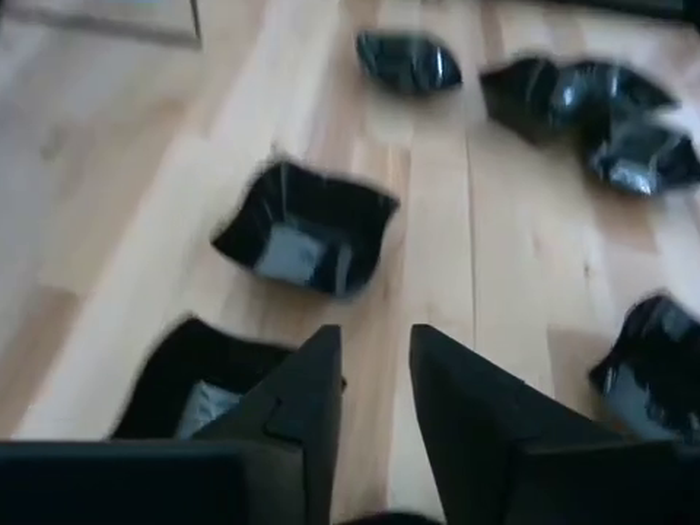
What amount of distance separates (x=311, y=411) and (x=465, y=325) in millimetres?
226

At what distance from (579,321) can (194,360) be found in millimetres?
223

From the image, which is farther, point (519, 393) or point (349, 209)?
point (349, 209)

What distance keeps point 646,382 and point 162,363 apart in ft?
0.80

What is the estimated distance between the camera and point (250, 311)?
269 mm

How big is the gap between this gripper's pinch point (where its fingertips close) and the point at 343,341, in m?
0.16

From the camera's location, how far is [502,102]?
388mm

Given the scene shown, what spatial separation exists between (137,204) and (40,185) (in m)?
0.07

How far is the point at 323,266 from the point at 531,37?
0.39 meters

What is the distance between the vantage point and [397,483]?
0.724 feet

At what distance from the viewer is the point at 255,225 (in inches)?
11.20

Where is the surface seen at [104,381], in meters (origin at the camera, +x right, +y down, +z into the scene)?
(-0.125, 0.060, 0.235)

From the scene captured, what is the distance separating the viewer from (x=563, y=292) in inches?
11.88

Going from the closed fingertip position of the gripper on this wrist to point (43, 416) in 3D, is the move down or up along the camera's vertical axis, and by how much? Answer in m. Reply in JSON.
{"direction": "down", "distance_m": 0.054}

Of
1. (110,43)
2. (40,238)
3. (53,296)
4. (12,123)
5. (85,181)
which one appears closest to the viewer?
(53,296)

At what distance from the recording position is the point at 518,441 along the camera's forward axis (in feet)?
0.19

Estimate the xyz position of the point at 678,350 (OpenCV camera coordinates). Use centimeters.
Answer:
(17.8, 4.8, 25.8)

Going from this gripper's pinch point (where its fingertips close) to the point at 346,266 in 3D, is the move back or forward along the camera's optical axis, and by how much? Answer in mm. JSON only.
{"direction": "forward", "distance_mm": 185}

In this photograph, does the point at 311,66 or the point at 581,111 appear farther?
the point at 311,66

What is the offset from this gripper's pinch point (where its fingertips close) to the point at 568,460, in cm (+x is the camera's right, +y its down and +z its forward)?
(1.5, 0.0, -6.1)

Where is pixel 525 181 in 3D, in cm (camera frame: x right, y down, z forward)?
(13.3, -6.2, 36.3)

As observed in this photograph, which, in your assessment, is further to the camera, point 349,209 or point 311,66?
point 311,66

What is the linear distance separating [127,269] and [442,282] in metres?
0.19

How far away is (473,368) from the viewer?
3.24 inches

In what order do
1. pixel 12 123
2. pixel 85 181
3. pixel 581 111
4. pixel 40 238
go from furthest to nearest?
pixel 581 111
pixel 12 123
pixel 85 181
pixel 40 238

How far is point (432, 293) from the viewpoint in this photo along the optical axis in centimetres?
29.0

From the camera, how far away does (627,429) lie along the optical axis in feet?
0.79
